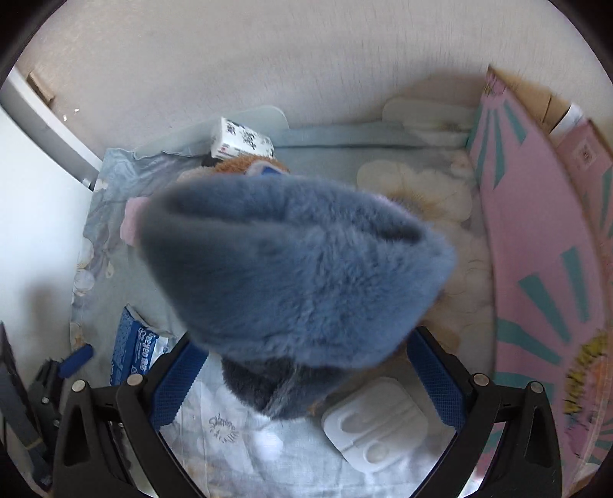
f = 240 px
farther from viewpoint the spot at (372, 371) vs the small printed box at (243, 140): the small printed box at (243, 140)
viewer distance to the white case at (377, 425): 11.3 cm
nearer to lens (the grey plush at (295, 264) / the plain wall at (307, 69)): the grey plush
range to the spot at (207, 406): 14.6 cm
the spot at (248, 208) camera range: 6.3 cm
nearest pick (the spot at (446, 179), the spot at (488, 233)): the spot at (488, 233)
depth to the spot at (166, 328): 17.5 cm
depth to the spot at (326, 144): 20.1 cm
